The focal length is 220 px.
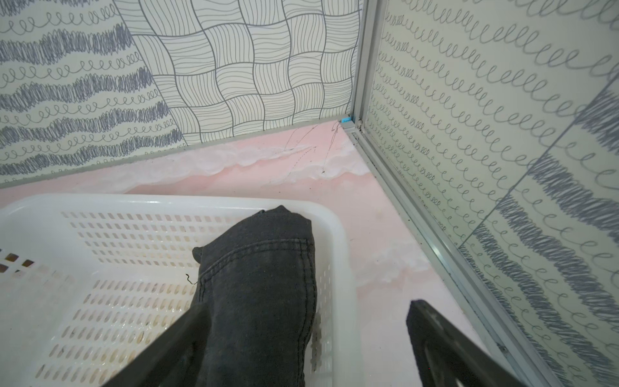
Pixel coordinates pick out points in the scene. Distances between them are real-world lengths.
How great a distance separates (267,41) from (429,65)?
273 millimetres

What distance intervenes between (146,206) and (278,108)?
323mm

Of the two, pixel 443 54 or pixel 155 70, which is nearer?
pixel 443 54

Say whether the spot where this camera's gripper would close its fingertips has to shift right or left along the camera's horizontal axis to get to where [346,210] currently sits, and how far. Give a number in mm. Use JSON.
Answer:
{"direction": "right", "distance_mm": 63}

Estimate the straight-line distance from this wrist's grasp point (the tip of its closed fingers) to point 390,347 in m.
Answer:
0.19

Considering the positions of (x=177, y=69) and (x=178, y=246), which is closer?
(x=178, y=246)

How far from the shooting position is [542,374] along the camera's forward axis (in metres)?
0.22

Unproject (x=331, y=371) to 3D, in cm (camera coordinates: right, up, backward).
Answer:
(1.7, -11.0, -14.1)

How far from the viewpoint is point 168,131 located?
429mm

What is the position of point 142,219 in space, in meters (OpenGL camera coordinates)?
(-0.180, -0.029, -0.237)

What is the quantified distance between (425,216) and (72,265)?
1.627ft

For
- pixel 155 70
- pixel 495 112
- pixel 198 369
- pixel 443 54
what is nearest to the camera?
pixel 198 369

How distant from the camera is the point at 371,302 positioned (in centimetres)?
25.3

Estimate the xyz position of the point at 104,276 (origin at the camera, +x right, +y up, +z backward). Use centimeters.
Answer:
(-26.0, -10.2, -27.9)

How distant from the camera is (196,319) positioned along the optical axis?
0.259 ft

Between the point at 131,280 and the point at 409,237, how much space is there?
1.218 ft

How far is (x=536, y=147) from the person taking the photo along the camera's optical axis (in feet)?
0.70

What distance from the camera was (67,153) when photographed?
1.348ft

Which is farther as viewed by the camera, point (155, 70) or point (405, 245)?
point (155, 70)

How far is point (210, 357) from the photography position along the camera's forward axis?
14.8 cm

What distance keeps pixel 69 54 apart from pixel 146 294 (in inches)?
14.02

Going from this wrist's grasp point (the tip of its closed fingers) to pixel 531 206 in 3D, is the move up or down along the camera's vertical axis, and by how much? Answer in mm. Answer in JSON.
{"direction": "up", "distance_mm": 36}

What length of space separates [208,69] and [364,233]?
37.3 centimetres

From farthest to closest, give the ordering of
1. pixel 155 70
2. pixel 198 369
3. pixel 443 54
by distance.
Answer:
pixel 155 70
pixel 443 54
pixel 198 369

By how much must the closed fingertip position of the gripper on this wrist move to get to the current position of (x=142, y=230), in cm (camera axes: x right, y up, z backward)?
(-18.8, 0.9, -15.2)

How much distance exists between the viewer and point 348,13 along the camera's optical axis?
39.9 centimetres

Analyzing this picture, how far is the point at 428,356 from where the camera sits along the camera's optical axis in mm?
78
